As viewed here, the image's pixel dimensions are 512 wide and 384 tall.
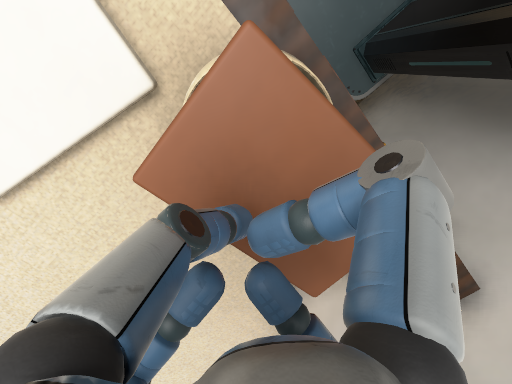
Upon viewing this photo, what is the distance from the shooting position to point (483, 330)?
33.8 centimetres

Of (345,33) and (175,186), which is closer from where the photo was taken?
(175,186)

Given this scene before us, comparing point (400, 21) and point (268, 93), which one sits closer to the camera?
point (268, 93)

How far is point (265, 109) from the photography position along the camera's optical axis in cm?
14.9

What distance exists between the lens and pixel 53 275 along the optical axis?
0.298m

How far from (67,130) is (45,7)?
8.7cm

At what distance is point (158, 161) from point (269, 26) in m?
0.149

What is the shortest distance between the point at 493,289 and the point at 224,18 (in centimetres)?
48.1

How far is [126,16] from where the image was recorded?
0.192 metres

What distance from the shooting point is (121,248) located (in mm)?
69

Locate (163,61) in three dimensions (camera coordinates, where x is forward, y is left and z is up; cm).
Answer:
(20.7, 7.5, 10.6)

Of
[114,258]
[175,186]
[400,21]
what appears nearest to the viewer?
[114,258]

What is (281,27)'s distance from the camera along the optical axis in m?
0.213

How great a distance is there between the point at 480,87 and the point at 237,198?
803 mm

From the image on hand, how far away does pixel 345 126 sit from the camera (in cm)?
15.6

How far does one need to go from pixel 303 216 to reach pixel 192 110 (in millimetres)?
94

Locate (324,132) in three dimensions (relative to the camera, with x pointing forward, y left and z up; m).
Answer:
(0.157, -0.042, 0.037)

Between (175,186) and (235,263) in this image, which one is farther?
(235,263)

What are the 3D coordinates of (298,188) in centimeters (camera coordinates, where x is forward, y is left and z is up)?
(17.4, -2.9, 0.2)

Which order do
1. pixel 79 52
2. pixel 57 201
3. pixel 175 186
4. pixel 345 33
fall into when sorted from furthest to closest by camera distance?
pixel 345 33 → pixel 57 201 → pixel 79 52 → pixel 175 186

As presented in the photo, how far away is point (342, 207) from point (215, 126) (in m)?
0.097

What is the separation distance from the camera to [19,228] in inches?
10.55

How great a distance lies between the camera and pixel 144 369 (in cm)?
11.4
